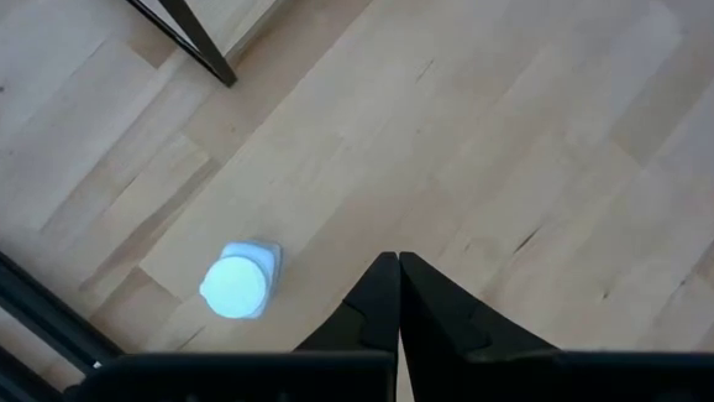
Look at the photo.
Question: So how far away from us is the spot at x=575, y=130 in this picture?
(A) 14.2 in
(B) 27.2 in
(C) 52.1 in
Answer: A

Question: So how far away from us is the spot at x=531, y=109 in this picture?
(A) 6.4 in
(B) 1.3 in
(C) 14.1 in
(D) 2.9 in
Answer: C

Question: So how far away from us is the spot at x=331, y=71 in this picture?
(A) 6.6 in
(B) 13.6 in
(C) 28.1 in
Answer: B

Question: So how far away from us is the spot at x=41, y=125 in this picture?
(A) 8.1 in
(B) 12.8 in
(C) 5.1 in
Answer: B

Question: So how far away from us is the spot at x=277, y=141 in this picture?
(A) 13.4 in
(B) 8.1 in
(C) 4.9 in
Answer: A

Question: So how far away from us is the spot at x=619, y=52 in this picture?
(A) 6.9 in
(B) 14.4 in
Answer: B

